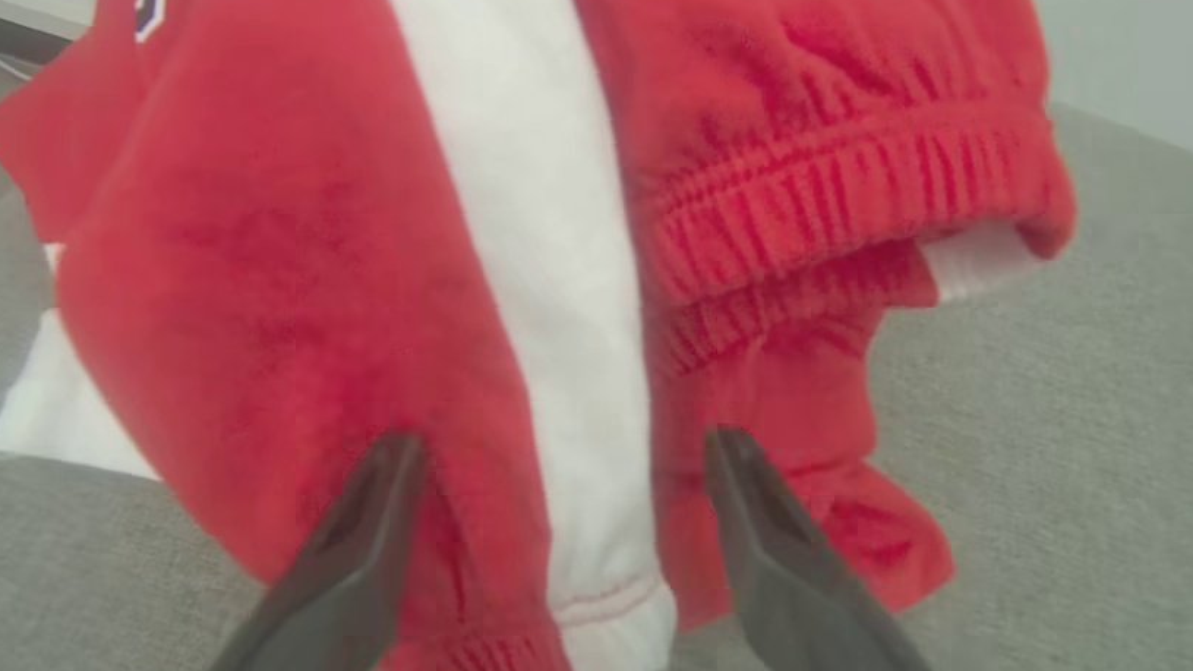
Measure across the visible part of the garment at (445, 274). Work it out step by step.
Physical size: about 13.3 cm
Endpoints: (92, 385), (1047, 88)
Size in pixels = sqrt((1047 - 92)^2 + (385 - 88)^2) = 1000 px
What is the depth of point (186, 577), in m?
0.148
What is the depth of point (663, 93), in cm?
8.3
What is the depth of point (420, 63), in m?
0.075
